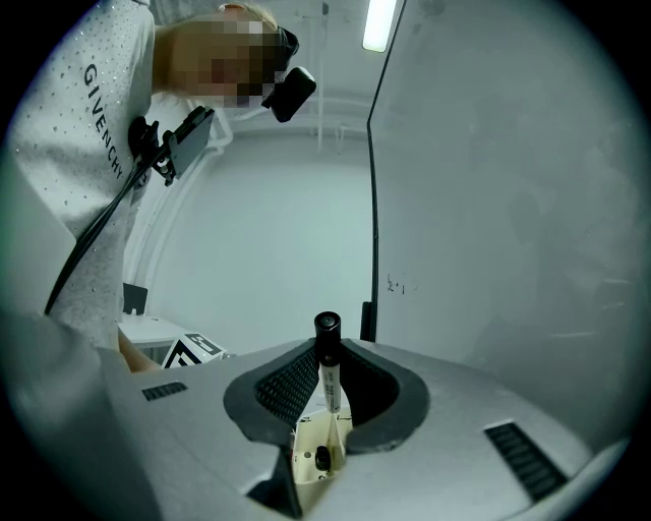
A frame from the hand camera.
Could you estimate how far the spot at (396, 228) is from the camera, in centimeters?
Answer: About 20.5cm
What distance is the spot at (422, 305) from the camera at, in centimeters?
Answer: About 13.1cm
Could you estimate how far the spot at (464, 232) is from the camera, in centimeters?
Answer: About 9.1cm
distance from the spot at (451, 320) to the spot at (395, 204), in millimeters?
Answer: About 177mm
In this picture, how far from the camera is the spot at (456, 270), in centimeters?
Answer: About 9.6cm
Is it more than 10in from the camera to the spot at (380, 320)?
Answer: No
